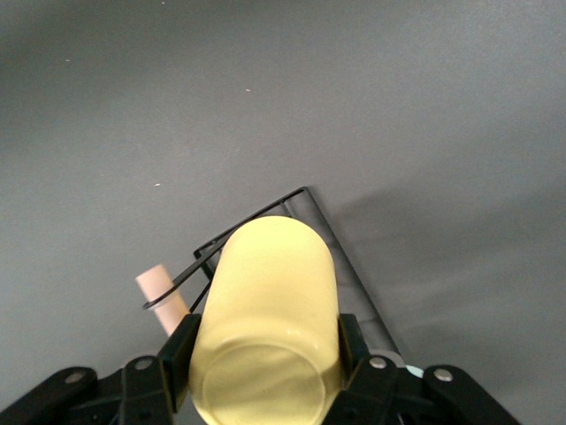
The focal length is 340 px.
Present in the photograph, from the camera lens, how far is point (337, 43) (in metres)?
0.30

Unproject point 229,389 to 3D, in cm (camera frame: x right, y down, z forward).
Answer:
(-2.0, 6.1, 11.9)

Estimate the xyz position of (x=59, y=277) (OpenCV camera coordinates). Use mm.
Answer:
(-253, 72, 381)

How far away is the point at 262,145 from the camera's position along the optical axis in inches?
12.69

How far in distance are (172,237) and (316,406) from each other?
26.8 centimetres

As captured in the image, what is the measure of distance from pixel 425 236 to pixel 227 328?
25.0 centimetres

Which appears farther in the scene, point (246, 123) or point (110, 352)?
point (110, 352)

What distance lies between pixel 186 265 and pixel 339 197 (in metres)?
0.17

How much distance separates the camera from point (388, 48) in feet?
0.96

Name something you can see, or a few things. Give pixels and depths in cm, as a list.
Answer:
- yellow cup (265,319): 11.7 cm

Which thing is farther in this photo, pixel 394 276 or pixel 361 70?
pixel 394 276

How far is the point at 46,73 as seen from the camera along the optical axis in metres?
0.34

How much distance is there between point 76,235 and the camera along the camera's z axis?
1.206 feet

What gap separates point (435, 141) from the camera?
0.30 m

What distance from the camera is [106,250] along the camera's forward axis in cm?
36.6

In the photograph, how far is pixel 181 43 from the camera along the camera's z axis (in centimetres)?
31.5

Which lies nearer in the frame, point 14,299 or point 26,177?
point 26,177

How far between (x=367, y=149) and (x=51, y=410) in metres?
0.28
